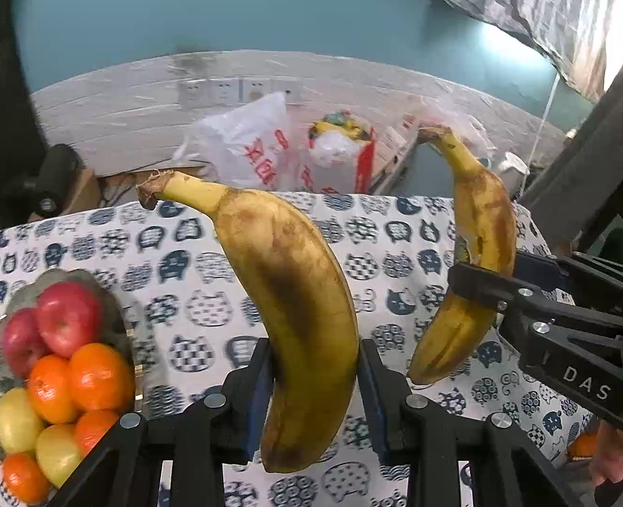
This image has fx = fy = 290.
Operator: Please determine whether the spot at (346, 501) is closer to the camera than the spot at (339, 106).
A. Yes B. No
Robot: A
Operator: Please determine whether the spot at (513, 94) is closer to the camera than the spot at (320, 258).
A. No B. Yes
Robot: A
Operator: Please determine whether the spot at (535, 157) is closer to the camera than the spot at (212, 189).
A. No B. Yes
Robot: A
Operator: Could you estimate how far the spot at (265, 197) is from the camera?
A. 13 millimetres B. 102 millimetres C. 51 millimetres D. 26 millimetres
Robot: B
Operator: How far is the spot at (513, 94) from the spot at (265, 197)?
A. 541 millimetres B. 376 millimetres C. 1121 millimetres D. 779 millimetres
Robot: C
